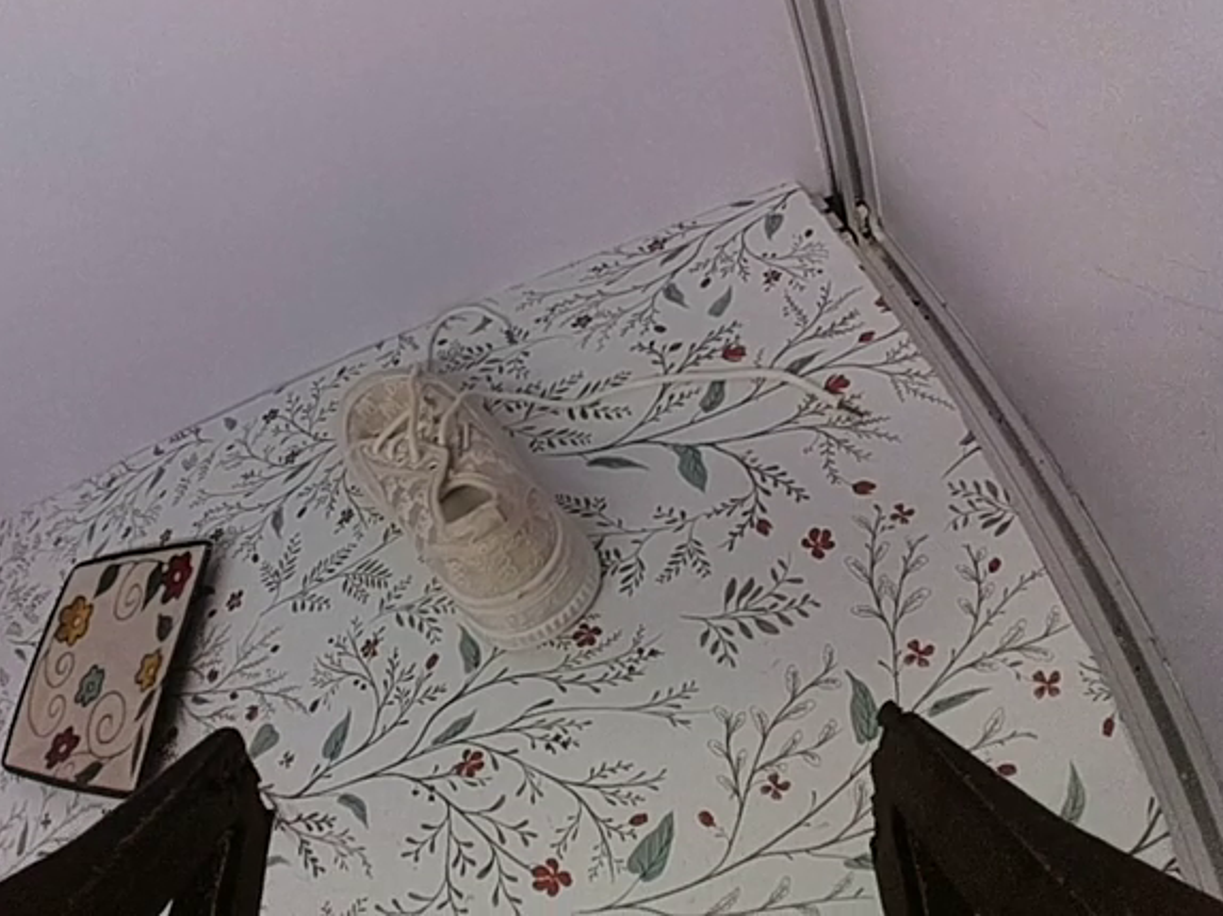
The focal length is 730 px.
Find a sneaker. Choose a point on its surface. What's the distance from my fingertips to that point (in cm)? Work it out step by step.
Where the fingertips would meet: at (567, 773), depth ≈ 9.3 cm
Sneaker: at (437, 467), depth ≈ 40.2 cm
Ahead = object depth − fingertip depth = 40.2 − 9.3 = 30.9 cm
Right of the fingertips ≈ -6.8 cm
Down from the fingertips ≈ -1.5 cm
Distance = √(ahead² + right² + down²) = √(30.9² + (-6.8)² + (-1.5)²) = 31.7 cm
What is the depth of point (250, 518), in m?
0.537
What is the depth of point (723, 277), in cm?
50.6
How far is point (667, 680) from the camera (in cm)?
32.9
